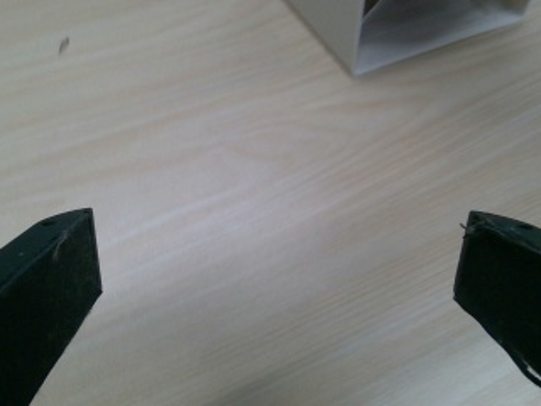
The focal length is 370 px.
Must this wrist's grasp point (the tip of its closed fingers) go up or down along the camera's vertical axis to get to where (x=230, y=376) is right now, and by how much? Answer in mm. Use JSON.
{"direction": "down", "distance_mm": 60}

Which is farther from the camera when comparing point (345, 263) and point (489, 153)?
point (489, 153)

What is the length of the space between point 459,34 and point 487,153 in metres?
0.099

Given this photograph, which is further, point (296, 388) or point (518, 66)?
point (518, 66)

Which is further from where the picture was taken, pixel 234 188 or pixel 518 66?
pixel 518 66

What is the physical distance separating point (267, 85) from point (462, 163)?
0.117 meters

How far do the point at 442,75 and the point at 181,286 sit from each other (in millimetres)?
201

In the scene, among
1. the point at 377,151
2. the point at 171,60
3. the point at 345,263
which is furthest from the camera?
the point at 171,60

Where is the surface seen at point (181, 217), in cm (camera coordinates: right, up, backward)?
(-4.3, -0.7, -17.4)

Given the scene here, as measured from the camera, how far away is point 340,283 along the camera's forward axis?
0.533 feet

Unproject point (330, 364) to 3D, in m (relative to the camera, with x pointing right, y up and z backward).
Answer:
(0.023, -0.063, -0.145)

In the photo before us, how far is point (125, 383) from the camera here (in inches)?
5.35

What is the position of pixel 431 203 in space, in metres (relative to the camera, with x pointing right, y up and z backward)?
(0.079, 0.000, -0.186)

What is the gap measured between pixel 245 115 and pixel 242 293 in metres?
0.103

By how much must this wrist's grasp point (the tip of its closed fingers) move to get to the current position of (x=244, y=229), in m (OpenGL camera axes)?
(-0.014, -0.006, -0.060)

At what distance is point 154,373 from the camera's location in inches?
5.45

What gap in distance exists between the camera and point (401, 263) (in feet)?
0.554

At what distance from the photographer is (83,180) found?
18.2 cm

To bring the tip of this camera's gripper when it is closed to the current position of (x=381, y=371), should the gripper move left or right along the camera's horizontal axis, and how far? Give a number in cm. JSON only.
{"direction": "right", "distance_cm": 4.1}

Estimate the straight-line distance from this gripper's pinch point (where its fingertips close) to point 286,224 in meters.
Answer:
0.064

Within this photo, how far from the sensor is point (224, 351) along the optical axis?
0.145 metres

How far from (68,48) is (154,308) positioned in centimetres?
19.1

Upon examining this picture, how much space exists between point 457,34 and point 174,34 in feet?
0.624

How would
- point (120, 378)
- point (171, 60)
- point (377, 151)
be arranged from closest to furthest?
point (120, 378)
point (377, 151)
point (171, 60)

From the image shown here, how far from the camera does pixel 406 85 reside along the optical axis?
0.228 metres

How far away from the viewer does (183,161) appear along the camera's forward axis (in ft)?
0.627

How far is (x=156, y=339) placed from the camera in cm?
14.5
